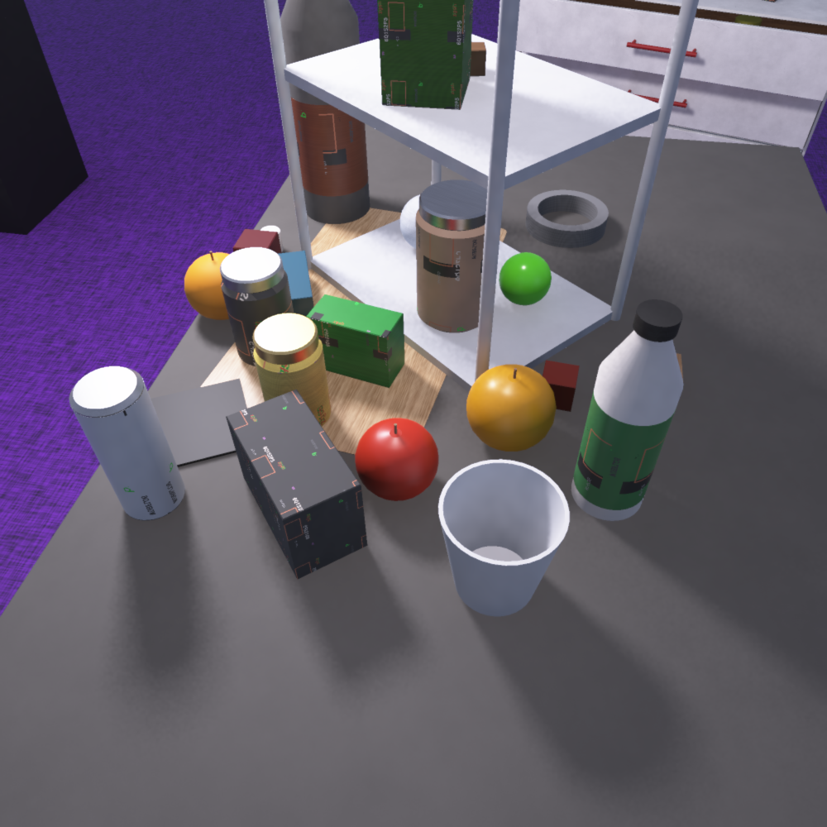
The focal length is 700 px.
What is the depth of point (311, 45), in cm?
76.8
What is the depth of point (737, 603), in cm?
53.5
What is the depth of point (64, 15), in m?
3.91
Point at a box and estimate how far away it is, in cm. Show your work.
Position in the image: (299, 482)
Edge pixels: (260, 403), (342, 557)
Size in the image = √((342 − 260)² + (557 − 403)²) = 174 px
Physical size ≈ 14.2 cm
Depth = focal length × physical size ÷ size in the image = 700 × 14.2 ÷ 174 = 57.1 cm
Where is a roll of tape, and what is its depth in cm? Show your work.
Position in the image: (566, 232)
Edge pixels: (527, 213), (605, 224)
Size in the image = √((605 − 527)² + (224 − 213)²) = 79 px
Physical size ≈ 9.8 cm
Depth = focal length × physical size ÷ size in the image = 700 × 9.8 ÷ 79 = 86.8 cm
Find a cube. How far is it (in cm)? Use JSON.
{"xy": [561, 382], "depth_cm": 66.1}
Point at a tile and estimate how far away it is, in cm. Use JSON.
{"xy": [200, 420], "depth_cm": 67.3}
